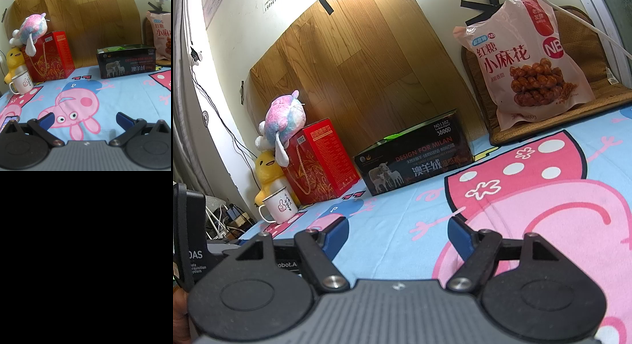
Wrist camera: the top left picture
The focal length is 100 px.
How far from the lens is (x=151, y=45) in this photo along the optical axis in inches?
14.60

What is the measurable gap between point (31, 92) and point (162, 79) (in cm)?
47.6

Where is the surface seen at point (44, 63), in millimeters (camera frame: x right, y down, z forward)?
(-172, -95, 386)

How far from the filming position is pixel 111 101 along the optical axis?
214 millimetres

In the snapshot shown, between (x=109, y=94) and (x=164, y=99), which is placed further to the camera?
(x=109, y=94)

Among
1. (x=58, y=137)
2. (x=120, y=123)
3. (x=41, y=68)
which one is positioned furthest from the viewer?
(x=41, y=68)

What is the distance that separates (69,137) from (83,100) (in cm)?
10.4

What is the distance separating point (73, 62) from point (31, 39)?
0.241 m

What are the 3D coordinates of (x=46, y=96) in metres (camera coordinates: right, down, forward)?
(-0.127, 0.036, 0.302)

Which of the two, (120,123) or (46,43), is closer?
(120,123)

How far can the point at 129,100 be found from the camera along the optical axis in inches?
7.93

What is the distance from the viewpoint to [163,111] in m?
0.143

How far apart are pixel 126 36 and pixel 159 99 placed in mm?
339

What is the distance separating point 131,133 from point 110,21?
0.441 m

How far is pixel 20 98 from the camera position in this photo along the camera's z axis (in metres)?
0.336

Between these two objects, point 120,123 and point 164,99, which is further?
point 164,99

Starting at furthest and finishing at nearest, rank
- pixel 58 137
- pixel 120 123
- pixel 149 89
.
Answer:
pixel 149 89 > pixel 58 137 > pixel 120 123

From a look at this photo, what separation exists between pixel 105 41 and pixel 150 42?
8.86 inches

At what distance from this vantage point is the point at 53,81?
404 millimetres

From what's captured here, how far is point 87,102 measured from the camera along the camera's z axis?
0.755ft

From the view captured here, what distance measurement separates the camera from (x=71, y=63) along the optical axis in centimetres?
44.1

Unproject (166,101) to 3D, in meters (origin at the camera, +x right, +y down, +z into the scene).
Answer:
(0.180, 0.032, 0.160)

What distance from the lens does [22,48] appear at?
37.3 cm
